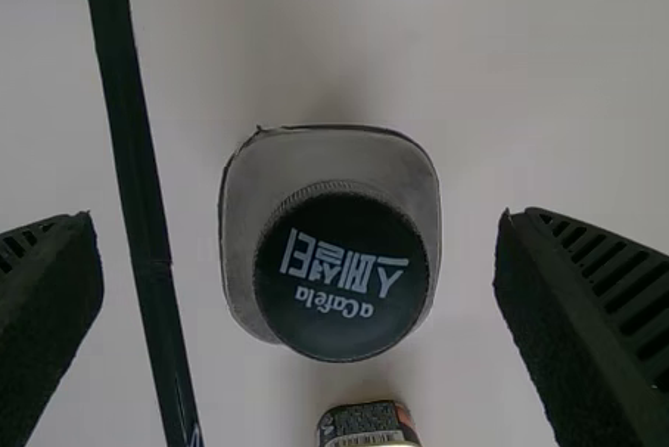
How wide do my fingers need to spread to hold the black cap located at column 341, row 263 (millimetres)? About 38 mm.
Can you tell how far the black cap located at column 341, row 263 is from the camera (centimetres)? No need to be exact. About 12 cm.
